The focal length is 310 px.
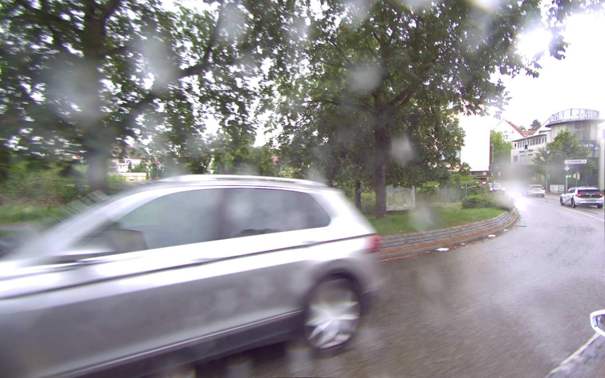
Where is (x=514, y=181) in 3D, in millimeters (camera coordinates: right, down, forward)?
(47668, -2054, 70689)

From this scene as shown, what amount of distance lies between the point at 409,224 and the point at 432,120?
220 inches

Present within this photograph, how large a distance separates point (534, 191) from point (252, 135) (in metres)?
38.3

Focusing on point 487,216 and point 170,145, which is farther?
point 487,216

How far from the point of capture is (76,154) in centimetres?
612

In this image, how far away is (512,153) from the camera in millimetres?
78643

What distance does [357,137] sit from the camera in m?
10.1

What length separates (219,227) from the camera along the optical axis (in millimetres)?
3183

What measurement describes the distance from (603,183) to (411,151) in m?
70.3

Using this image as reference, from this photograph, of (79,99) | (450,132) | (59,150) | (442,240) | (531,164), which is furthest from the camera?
(531,164)

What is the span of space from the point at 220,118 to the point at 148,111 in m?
2.65

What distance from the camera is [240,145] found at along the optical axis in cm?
1288

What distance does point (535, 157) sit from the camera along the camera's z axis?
59.7m

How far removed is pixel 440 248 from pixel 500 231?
210 inches

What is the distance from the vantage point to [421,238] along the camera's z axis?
358 inches

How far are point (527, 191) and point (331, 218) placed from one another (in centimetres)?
4377

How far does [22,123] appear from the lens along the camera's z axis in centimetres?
487

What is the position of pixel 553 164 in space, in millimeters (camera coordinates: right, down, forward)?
(46180, -4837, 57589)

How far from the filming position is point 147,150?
12.0 metres

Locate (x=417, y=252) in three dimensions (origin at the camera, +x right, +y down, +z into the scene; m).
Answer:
(2.97, 1.56, 8.19)

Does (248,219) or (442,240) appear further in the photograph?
(442,240)

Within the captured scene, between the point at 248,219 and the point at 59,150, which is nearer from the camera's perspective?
the point at 248,219

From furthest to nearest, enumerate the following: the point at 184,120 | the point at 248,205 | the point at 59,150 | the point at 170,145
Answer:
the point at 170,145
the point at 184,120
the point at 59,150
the point at 248,205
